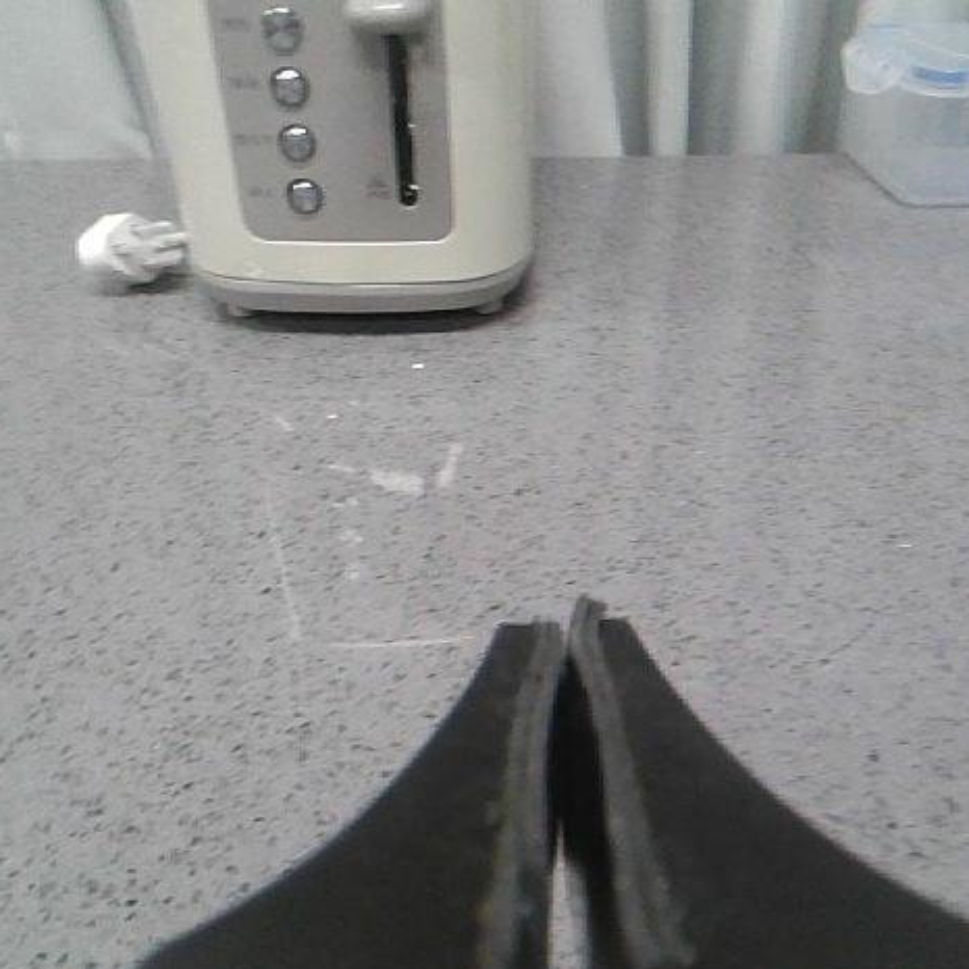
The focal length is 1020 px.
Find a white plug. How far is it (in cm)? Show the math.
Position in the image: (127, 248)
Opposite edges: (131, 215), (131, 283)
Size in the image = 283 - 215 = 68 px
Actual size ~ 3.1 cm
Depth = focal length * actual size / size in the image = 1020 * 3.1 / 68 = 46.5 cm
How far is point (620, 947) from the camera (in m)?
0.069
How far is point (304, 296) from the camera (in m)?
0.424
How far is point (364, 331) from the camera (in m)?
0.446
